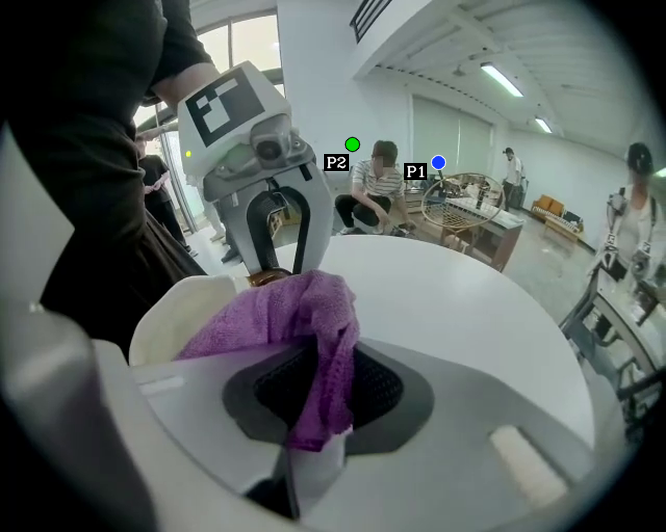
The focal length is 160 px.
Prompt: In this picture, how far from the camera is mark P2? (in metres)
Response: ~2.43m

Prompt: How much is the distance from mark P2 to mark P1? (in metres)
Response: ~2.11m

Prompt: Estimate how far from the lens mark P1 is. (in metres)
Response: ~2.87m

